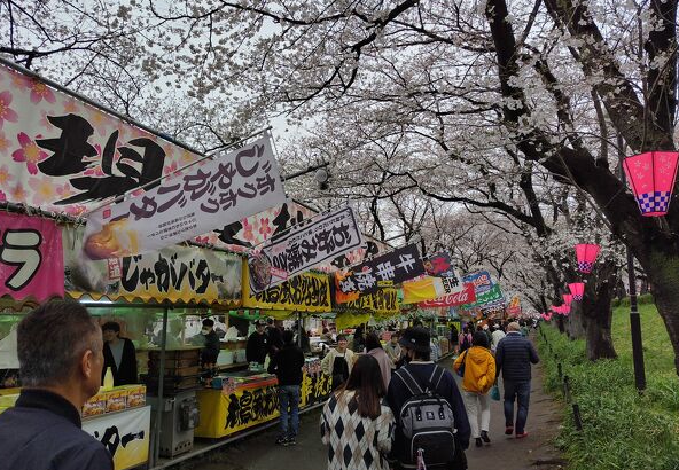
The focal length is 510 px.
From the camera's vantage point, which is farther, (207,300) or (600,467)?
(207,300)

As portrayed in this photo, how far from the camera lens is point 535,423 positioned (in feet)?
35.3

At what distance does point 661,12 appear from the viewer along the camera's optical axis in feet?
22.1

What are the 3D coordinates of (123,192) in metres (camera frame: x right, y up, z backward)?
(-2.69, 0.54, -6.32)

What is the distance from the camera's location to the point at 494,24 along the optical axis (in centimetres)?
620

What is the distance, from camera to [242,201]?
5138 mm

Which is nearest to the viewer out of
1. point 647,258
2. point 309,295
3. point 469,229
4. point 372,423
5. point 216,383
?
point 372,423

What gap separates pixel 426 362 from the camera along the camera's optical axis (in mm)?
4663

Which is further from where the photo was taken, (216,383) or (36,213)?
(216,383)

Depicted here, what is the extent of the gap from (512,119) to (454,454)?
4.58m

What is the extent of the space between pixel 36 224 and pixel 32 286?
23.9 inches

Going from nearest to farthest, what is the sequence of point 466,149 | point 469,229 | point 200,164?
point 200,164
point 466,149
point 469,229

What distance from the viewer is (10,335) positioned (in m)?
6.22

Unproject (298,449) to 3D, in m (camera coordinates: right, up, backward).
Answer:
(-0.75, -3.95, -9.32)

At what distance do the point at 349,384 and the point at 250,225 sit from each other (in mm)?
5571

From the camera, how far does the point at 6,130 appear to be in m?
5.00

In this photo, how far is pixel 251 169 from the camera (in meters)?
5.21

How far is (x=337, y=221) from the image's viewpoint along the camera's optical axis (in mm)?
8382

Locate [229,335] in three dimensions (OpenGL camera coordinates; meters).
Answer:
(-3.22, -2.95, -14.95)

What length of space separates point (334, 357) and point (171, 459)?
3.67 m

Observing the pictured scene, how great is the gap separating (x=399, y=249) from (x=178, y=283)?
5.92 meters

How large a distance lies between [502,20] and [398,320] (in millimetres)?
23243

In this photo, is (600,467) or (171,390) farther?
(171,390)
